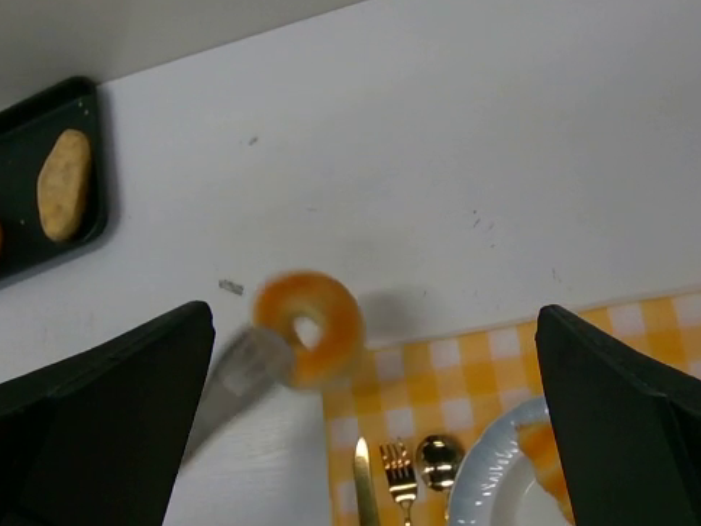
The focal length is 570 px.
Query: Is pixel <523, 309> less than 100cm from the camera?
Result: Yes
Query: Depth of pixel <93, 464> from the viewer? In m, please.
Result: 0.099
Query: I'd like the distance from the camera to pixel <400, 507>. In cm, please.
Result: 47.6
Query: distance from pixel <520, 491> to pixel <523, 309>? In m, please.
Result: 0.148
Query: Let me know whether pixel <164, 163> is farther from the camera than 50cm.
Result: Yes
